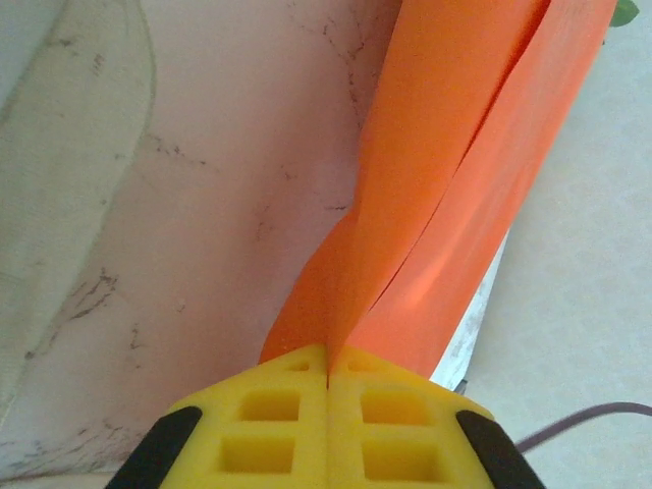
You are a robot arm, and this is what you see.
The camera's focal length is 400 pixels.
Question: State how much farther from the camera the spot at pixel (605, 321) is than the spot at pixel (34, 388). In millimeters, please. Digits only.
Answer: 526

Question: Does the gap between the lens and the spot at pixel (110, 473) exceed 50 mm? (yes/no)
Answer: Yes

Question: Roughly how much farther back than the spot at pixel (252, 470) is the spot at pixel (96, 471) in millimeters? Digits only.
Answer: 48

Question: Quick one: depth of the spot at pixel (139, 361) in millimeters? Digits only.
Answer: 111

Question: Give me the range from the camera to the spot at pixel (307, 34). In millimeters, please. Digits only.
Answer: 129

